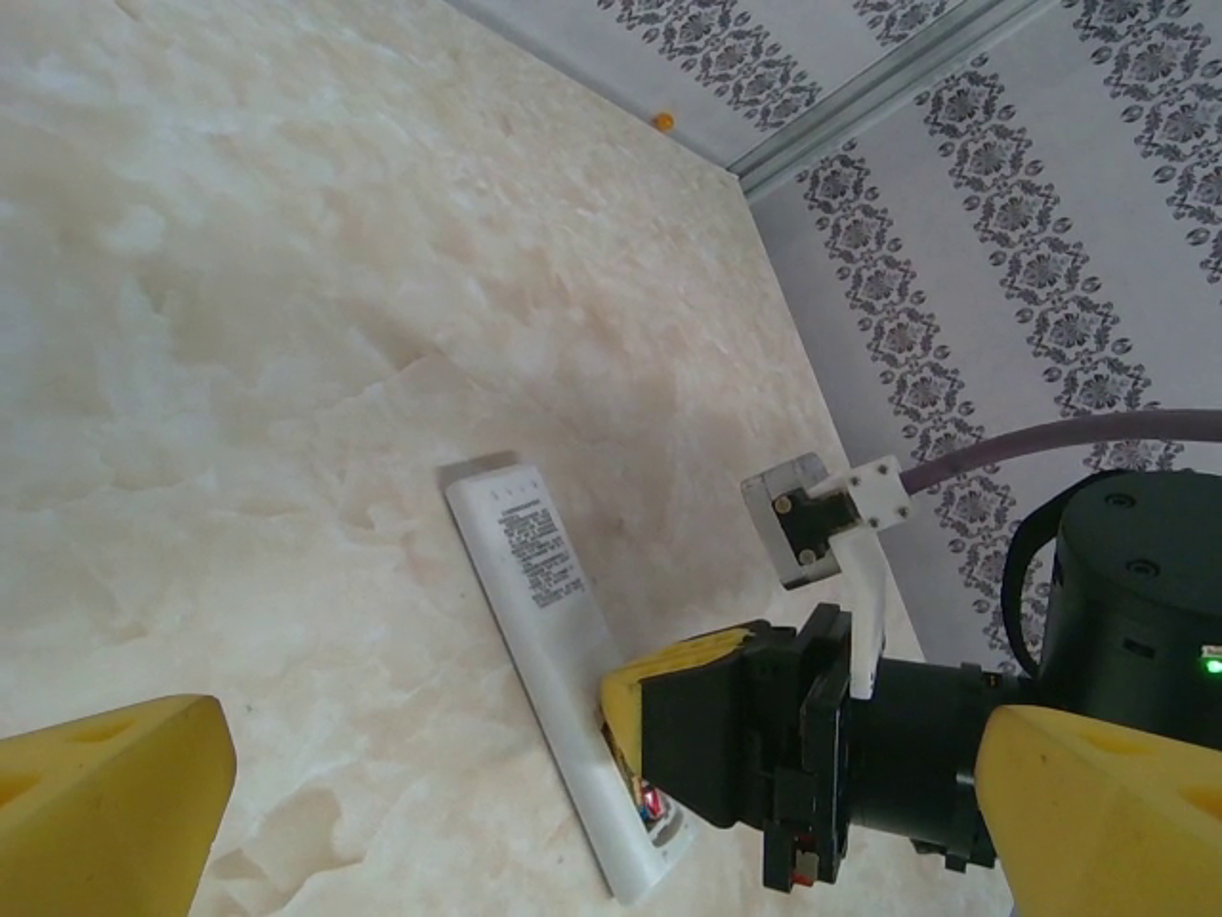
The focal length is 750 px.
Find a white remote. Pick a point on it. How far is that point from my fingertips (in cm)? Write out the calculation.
Where the fingertips would meet: at (604, 739), depth ~ 9.4 cm
White remote: at (545, 606), depth ~ 30.5 cm
Forward = object depth - fingertip depth = 30.5 - 9.4 = 21.1 cm
Right of the fingertips ~ -2.2 cm
Down from the fingertips ~ 2.3 cm
Distance = sqrt(forward**2 + right**2 + down**2) = sqrt(21.1**2 + (-2.2)**2 + 2.3**2) = 21.3 cm
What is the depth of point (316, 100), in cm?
34.1
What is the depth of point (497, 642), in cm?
30.4
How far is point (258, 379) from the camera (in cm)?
26.6
